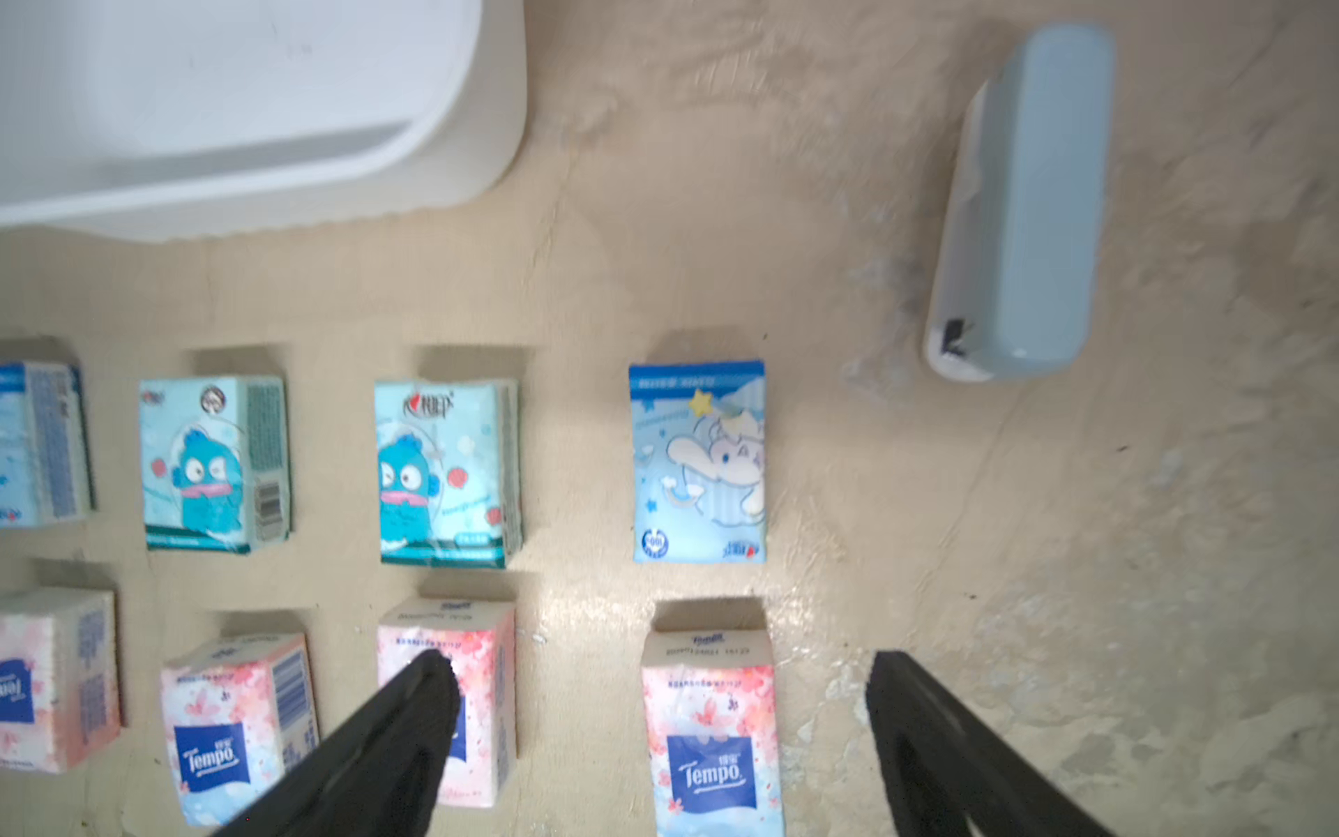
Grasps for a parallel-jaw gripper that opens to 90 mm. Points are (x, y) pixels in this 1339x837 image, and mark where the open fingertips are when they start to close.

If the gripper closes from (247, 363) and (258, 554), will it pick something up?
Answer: Yes

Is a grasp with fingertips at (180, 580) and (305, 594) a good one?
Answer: No

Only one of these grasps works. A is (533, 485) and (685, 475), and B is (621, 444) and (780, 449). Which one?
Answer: B

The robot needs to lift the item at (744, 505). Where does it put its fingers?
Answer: [[618, 455], [787, 455]]

